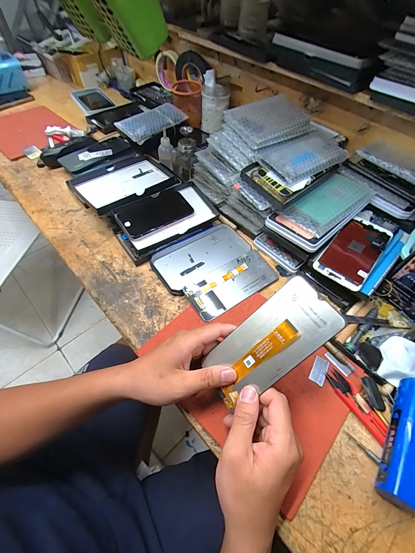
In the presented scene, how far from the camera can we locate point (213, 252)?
0.48 m

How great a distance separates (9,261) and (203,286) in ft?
2.23

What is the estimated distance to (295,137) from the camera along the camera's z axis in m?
0.47

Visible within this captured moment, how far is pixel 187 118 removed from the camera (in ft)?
2.20

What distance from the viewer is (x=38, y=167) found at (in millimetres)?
585

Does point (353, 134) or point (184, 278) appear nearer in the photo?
point (184, 278)

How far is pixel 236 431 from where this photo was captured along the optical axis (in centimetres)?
25.1

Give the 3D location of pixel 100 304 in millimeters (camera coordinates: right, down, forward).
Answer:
(-169, 44, 407)

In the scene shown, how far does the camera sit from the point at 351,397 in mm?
334

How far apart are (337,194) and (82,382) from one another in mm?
486

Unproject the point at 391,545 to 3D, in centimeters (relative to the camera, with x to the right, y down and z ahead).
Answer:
(18.6, 27.2, 26.0)

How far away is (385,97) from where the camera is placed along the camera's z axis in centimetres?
38.8

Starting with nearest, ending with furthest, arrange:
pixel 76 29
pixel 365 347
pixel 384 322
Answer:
1. pixel 365 347
2. pixel 384 322
3. pixel 76 29

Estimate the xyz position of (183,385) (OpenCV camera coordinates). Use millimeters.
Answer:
(-25, 118, 277)

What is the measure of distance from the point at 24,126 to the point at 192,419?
805 millimetres

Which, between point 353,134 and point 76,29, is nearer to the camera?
point 353,134

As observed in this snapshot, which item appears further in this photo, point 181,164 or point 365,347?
point 181,164

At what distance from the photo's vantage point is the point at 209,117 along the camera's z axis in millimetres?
668

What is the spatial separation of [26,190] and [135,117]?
311 millimetres

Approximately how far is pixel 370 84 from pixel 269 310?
38.6 cm

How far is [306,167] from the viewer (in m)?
0.43

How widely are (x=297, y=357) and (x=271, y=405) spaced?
0.06m

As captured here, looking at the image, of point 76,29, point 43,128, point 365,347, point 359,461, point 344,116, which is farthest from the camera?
point 76,29
